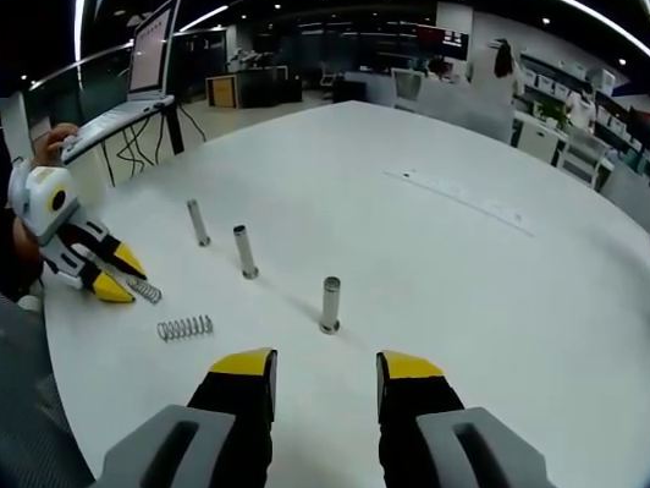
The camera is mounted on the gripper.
Q1. Of pixel (259, 28) and pixel (329, 231), which is a longer way from the camera?
[A] pixel (329, 231)
[B] pixel (259, 28)
A1. [B]

Q2. Estimate how far from the lens pixel (215, 96) is.
[A] 246.3 centimetres
[B] 427.8 centimetres
A2. [B]

Q3. As seen in the photo, which lies farther from the camera: pixel (480, 281) or pixel (287, 75)?
[A] pixel (480, 281)
[B] pixel (287, 75)
A3. [B]

Q4. How far off is pixel (482, 292) from whoever took this picture?
[A] 13.0 centimetres
[B] 44.2 centimetres
[C] 81.5 centimetres
[D] 24.0 centimetres
A4. [D]

Q5. Not the pixel distance, the real one: how far is pixel (215, 96) from pixel (482, 292)?
[A] 256.4 centimetres
[B] 557.9 centimetres
A5. [B]

Q6. Say the depth of pixel (287, 190).
[A] 23.3 centimetres
[B] 14.0 centimetres
[C] 65.0 centimetres
[D] 38.9 centimetres
A6. [D]

